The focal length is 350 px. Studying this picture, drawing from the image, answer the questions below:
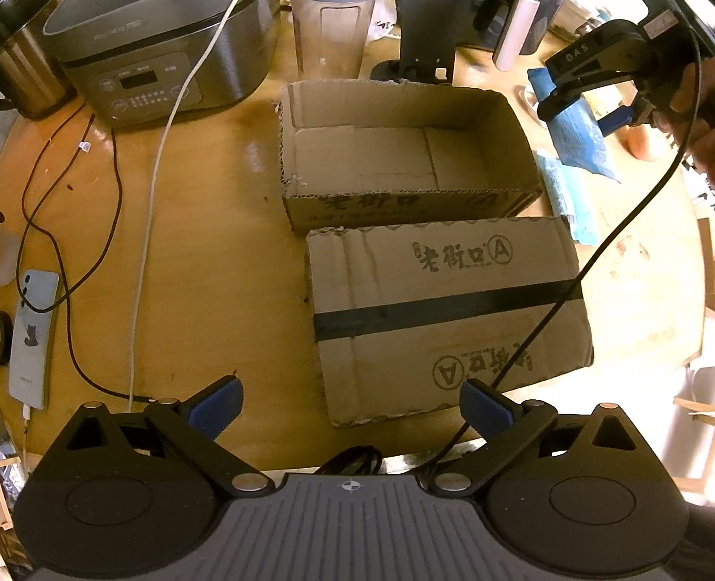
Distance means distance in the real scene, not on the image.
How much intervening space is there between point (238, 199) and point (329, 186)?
0.09 meters

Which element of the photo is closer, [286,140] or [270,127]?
[286,140]

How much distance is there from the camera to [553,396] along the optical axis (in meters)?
0.31

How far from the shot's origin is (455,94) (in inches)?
12.21

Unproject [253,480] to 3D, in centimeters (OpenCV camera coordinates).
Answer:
(-2.0, 3.7, 5.8)

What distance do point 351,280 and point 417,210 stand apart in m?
0.10

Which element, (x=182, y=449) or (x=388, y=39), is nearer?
(x=182, y=449)

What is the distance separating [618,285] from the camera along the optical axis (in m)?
0.35

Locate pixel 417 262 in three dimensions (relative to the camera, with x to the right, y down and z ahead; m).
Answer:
(0.042, -0.019, 0.235)

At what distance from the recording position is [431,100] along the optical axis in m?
0.32

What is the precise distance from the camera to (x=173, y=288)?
0.30m

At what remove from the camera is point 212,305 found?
299mm

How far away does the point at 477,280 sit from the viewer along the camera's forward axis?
0.24 meters

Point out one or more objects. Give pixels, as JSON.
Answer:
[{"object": "cable", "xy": [67, 313]}]

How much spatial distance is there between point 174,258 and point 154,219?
0.178 ft

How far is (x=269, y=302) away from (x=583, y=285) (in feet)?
1.17

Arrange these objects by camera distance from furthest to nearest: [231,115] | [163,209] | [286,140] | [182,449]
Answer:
1. [231,115]
2. [163,209]
3. [286,140]
4. [182,449]

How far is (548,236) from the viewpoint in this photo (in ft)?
0.83
